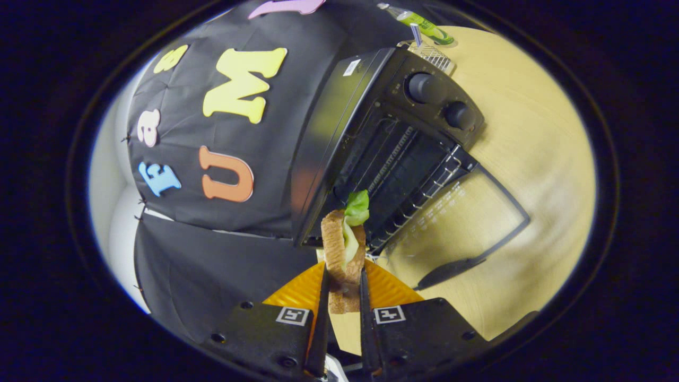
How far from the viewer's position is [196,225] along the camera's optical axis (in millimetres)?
800

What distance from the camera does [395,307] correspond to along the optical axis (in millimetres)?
61

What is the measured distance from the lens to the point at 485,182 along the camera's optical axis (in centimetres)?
17.9

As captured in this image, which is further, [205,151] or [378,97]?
[205,151]

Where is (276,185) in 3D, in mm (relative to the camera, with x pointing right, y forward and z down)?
(-289, 705, -61)

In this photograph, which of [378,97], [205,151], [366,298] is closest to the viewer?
[366,298]

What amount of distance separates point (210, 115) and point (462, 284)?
89.7cm

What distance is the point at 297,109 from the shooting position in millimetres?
498

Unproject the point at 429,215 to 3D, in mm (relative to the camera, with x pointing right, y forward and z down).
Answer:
(142, 262, 34)

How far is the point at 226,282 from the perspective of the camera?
693 mm

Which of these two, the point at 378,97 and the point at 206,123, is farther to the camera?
the point at 206,123

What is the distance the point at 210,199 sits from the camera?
711mm

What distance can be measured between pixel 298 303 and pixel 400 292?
0.186 ft

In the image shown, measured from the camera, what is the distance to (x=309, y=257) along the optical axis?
947mm

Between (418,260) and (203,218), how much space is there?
1.10m

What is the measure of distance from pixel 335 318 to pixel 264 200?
0.64 metres

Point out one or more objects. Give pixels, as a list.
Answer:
- black toaster oven (372, 128)
- light wooden tabletop (531, 132)

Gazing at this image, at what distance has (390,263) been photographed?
1.047ft
